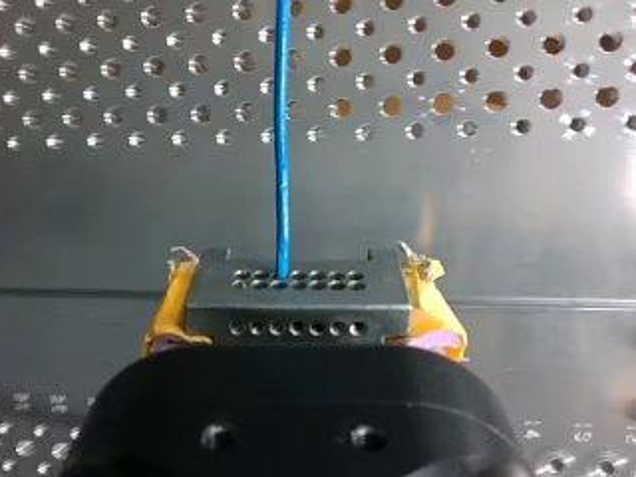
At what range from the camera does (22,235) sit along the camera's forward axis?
10.98 inches

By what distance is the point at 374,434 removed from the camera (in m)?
0.074

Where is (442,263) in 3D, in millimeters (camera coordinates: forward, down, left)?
(249, 10, -51)

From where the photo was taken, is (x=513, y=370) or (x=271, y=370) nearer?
(x=271, y=370)

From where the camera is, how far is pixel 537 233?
0.791 feet

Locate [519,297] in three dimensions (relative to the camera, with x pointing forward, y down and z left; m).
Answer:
(0.246, 0.024, -0.082)

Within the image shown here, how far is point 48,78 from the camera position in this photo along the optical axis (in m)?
0.267

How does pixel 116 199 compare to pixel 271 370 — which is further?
pixel 116 199

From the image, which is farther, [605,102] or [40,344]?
[40,344]

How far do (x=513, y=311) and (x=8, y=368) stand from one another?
239 millimetres

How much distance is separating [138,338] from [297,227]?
93mm

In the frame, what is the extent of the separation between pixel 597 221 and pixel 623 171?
0.021 m

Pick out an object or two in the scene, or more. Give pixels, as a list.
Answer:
- blue cable [281, 140]
- black connector [295, 291]

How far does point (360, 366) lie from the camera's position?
0.083 metres

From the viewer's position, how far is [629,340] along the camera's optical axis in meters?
0.241

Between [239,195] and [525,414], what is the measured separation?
0.500 feet

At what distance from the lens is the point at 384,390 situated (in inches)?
3.12

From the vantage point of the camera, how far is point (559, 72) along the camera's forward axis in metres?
0.232
